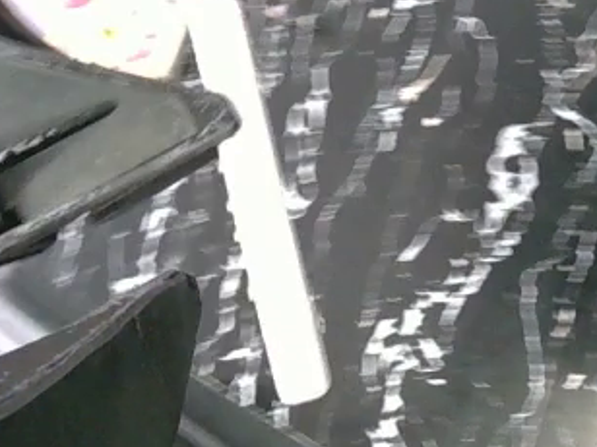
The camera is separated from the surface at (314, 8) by 51 centimeters.
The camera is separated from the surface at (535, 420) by 34 centimeters.
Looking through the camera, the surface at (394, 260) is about 42 centimeters away.
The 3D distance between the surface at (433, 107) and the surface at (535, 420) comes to 18 centimeters.
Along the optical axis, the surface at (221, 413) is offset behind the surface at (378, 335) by 9 centimeters.
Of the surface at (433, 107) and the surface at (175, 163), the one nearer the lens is the surface at (175, 163).
